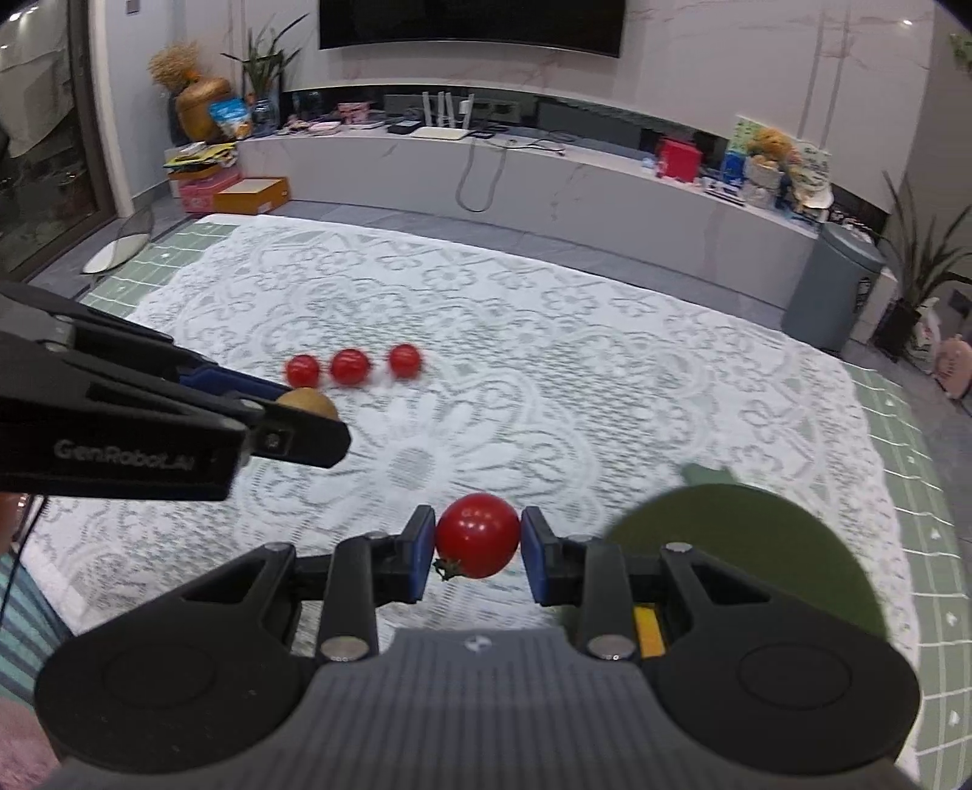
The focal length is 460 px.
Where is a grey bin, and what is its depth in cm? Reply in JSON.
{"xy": [845, 264], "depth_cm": 96.3}
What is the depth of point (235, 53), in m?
1.45
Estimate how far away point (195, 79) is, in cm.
152.4
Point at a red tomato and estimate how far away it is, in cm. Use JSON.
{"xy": [477, 533], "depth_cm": 14.1}
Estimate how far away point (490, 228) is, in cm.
156.5
